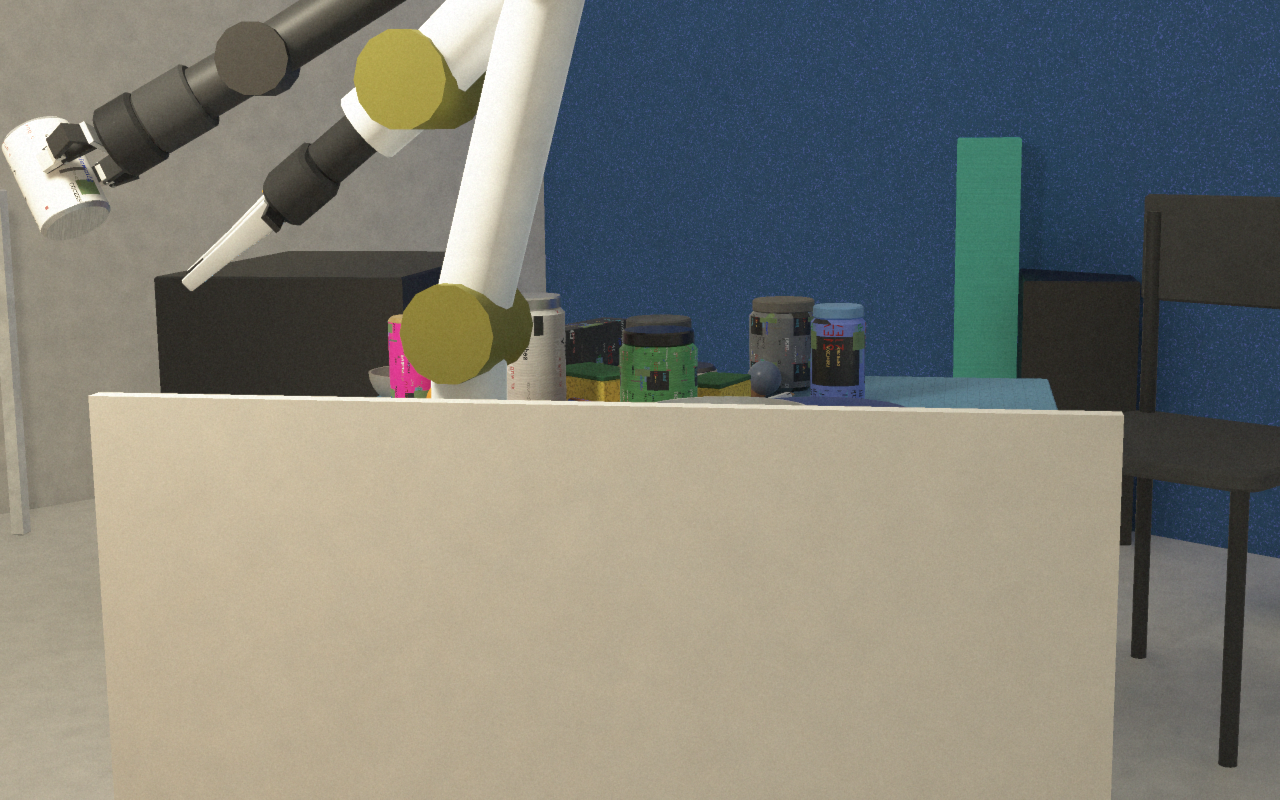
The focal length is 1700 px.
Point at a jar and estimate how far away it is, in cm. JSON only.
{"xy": [838, 350], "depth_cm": 203.4}
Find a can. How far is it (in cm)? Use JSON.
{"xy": [58, 191], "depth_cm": 172.2}
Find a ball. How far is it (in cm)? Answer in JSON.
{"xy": [764, 377], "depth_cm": 210.0}
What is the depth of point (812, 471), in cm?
136.3
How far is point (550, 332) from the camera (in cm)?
195.5
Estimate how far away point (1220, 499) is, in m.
3.919
